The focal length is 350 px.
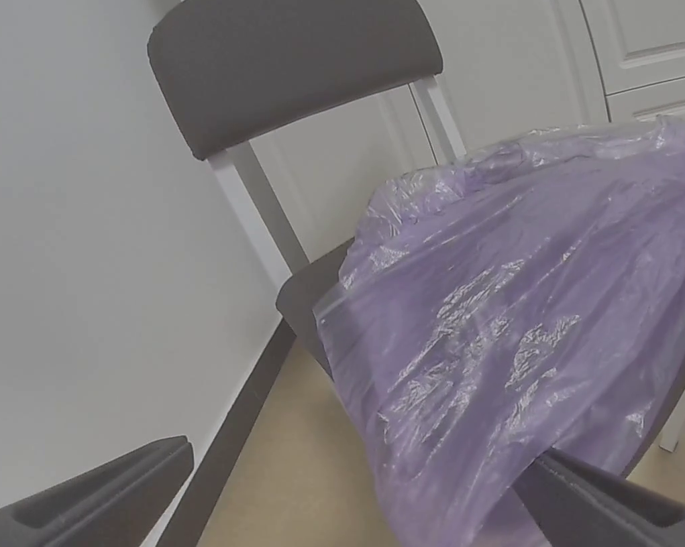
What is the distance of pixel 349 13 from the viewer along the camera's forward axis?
390mm

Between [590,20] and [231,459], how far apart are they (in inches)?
48.95

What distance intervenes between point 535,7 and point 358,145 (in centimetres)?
47.7

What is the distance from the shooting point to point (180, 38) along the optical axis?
12.57 inches

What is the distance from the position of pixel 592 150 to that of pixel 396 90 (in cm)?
52.1

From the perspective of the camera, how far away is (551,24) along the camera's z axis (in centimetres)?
53.1

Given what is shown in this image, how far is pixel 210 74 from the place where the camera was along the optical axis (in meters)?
0.336

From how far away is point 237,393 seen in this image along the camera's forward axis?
840 mm

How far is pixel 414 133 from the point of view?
0.712 m

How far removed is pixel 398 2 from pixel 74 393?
803mm

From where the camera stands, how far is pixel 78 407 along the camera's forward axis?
0.485 meters

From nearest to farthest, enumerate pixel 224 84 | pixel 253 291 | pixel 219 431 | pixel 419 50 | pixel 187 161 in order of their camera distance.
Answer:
pixel 224 84 → pixel 419 50 → pixel 219 431 → pixel 187 161 → pixel 253 291

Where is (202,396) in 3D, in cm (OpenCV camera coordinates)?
(-32.4, 28.5, 74.8)

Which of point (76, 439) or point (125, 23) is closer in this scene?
point (76, 439)

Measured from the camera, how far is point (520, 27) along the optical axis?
0.551 meters

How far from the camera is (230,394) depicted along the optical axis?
32.47 inches

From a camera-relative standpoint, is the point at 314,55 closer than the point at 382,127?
Yes

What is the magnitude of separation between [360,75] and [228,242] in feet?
2.234

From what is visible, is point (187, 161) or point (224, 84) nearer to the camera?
point (224, 84)

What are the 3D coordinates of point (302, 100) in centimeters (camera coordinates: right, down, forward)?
(-4.7, -20.5, 38.5)

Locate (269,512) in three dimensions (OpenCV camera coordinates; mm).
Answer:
(-147, 477, 603)

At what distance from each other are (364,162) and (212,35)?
478 mm

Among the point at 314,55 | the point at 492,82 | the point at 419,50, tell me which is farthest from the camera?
the point at 492,82
